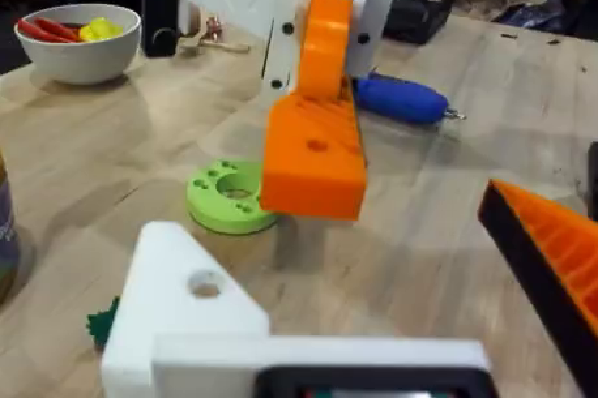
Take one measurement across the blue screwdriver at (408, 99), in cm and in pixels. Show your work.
Physical size ≈ 4.8 cm
Opposite edges: (403, 122), (413, 81)
Size in the image = √((413 - 403)² + (122 - 81)²) = 42 px
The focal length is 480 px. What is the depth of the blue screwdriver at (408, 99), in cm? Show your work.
Distance = focal length · physical size / size in the image = 480 · 4.8 / 42 = 54.9 cm
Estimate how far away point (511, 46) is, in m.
0.781
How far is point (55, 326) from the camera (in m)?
0.326
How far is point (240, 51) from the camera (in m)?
0.721
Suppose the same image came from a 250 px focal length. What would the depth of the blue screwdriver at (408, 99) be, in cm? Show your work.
Distance = focal length · physical size / size in the image = 250 · 4.8 / 42 = 28.6 cm
